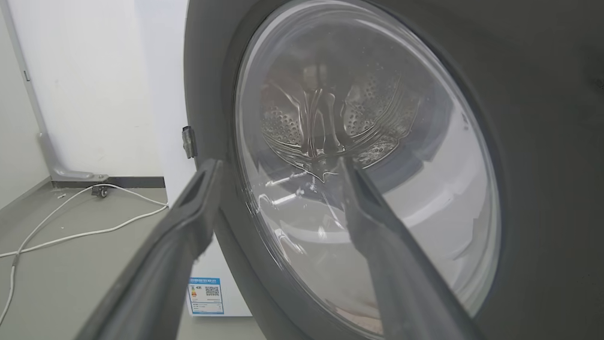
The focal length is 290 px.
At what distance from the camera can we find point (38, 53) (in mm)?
893

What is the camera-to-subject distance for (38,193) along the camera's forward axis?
1.061 m

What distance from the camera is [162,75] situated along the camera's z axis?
1.330 ft

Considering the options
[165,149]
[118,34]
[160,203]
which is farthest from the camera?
[160,203]

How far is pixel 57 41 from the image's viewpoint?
2.891 ft

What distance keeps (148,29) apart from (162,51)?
1.29 inches

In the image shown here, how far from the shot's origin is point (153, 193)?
114.2 cm

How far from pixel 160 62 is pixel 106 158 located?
90.4 cm

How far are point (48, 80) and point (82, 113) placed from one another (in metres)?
0.157

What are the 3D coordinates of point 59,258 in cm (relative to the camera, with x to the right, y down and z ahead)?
(-71.9, 26.4, 82.6)

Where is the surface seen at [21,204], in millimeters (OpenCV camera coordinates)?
(-1035, 130, 998)

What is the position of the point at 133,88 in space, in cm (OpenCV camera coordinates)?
(-59.3, -28.6, 97.6)

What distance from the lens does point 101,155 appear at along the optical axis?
1089 millimetres

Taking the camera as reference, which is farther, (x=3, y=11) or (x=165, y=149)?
(x=3, y=11)

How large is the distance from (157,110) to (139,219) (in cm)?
71.7

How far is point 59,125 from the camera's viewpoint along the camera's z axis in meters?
1.018

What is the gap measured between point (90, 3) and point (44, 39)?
8.58 inches

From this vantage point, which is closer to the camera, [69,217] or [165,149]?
[165,149]

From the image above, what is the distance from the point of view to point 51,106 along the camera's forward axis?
984 millimetres

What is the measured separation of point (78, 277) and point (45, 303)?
0.301 ft

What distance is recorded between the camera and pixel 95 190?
1100 millimetres

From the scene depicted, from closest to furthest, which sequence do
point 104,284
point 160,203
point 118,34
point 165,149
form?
point 165,149 → point 104,284 → point 118,34 → point 160,203
